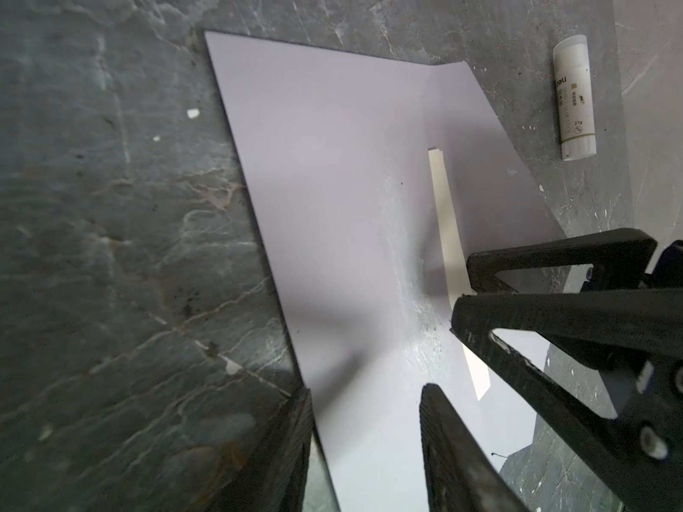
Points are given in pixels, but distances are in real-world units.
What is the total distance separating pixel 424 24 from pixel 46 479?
0.20 m

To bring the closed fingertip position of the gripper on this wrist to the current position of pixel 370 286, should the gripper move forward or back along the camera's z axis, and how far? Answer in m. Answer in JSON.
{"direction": "forward", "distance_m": 0.021}

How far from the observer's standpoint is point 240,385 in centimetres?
9.0

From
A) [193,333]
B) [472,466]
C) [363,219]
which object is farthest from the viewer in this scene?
[363,219]

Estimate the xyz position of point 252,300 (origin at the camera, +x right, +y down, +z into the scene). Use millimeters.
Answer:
(-27, 13, 92)

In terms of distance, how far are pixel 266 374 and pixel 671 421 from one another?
118 millimetres

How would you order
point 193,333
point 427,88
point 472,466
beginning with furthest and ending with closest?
point 427,88
point 193,333
point 472,466

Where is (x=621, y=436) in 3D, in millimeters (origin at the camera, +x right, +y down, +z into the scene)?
(91, 55, 88)

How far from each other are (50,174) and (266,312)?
0.191 feet

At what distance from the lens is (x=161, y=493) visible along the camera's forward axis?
7.9 cm

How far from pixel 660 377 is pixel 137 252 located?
0.486 feet

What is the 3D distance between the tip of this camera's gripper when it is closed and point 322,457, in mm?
25

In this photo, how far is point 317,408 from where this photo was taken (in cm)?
10.3

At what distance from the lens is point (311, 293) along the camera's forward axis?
0.10 m

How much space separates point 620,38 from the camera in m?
0.44

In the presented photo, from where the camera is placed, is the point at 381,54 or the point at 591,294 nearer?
the point at 591,294

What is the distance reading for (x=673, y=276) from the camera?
103 mm

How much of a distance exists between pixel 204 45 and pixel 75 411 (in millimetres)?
92

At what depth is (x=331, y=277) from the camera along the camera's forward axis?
0.11 meters

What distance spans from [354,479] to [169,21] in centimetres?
15.1

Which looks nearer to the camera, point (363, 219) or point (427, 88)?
point (363, 219)

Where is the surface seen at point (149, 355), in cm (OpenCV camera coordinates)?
(-4.8, 2.3, 7.8)

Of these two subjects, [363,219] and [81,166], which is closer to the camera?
[81,166]

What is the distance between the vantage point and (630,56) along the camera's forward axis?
436mm

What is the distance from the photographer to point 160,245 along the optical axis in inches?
3.11

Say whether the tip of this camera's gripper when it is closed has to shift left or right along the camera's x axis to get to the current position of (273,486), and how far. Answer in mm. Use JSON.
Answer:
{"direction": "left", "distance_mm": 22}

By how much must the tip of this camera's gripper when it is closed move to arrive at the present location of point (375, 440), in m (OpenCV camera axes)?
(0.007, 0.023, 0.021)
